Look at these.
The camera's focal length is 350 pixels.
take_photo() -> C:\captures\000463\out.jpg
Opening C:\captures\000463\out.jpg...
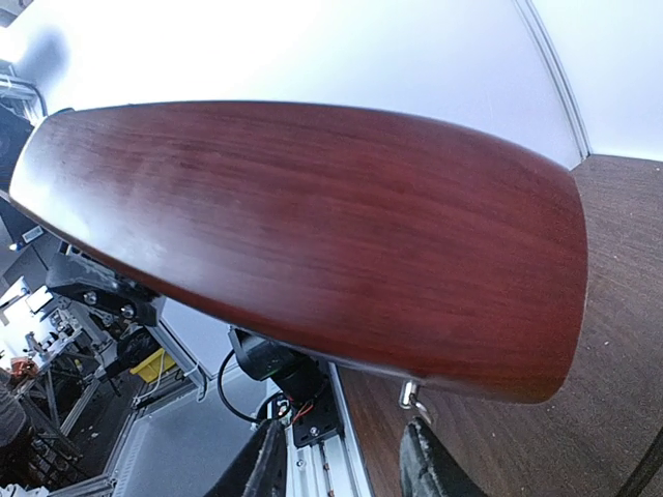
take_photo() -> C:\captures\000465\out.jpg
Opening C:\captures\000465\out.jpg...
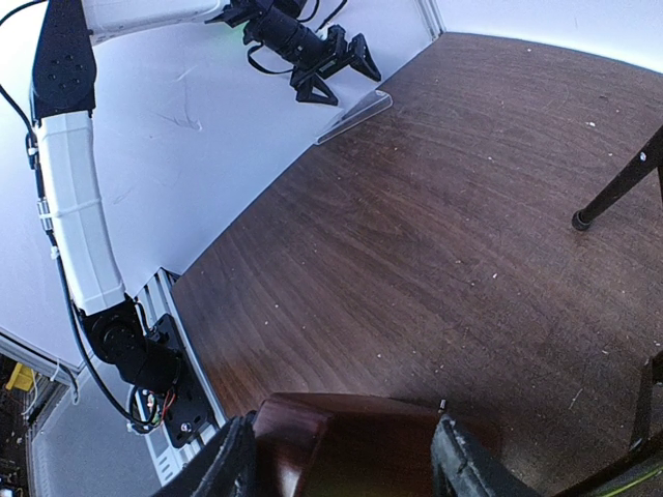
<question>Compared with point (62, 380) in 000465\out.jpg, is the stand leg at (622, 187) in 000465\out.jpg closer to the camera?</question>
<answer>yes</answer>
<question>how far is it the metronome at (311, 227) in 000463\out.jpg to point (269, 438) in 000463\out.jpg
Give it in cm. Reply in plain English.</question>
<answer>Best guess: 5.4 centimeters.</answer>
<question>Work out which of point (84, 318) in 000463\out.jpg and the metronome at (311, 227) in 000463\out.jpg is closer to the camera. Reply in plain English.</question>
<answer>Closer: the metronome at (311, 227) in 000463\out.jpg</answer>
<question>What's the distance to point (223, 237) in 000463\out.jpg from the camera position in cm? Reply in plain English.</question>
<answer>Its depth is about 8.3 centimeters.</answer>
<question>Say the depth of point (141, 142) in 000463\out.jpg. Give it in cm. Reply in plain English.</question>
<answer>9.5 centimeters.</answer>
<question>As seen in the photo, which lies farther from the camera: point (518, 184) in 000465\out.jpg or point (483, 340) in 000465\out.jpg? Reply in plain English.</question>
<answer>Point (518, 184) in 000465\out.jpg, by depth.</answer>
